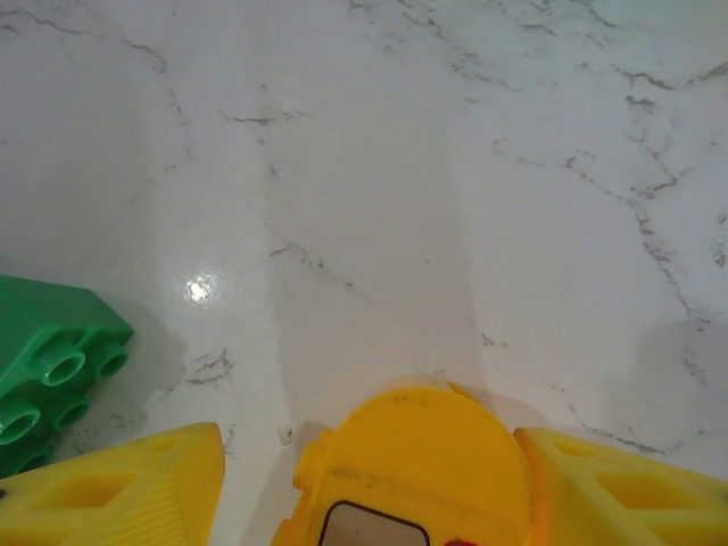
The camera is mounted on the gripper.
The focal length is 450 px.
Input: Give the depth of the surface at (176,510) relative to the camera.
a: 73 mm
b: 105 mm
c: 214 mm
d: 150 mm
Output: a
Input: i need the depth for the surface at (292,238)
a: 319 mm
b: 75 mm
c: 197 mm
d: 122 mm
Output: d
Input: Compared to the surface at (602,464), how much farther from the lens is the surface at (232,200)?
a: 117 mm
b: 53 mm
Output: b
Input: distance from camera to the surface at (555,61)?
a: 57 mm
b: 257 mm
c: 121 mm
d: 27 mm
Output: c
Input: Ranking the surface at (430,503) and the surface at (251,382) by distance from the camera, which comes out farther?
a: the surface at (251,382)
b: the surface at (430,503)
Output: a
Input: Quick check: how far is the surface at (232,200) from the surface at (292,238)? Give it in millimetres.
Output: 21 mm
